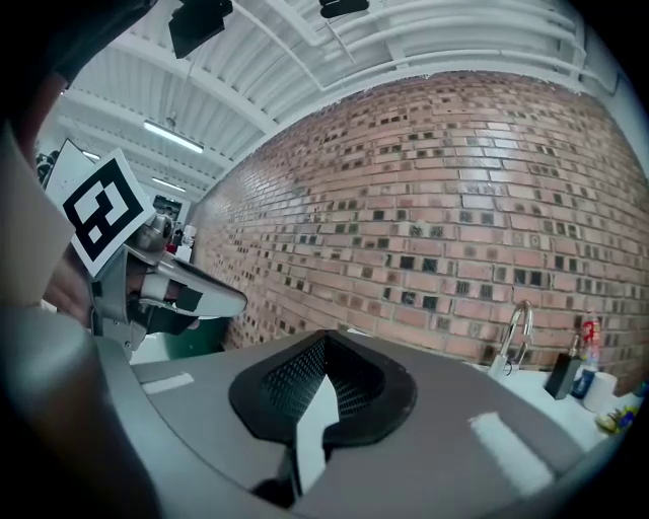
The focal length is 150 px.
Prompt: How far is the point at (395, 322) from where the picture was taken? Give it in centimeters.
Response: It's 48.1 centimeters away.

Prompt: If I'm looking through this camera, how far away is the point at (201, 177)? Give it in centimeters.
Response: Somewhere near 336.0 centimeters.

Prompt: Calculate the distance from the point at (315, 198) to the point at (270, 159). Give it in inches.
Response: Roughly 39.8 inches in a straight line.

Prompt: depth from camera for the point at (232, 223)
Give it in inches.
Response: Maybe 60.5 inches.

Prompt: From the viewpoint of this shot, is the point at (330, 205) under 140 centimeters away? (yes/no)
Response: yes

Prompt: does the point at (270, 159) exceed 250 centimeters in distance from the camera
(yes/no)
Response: no

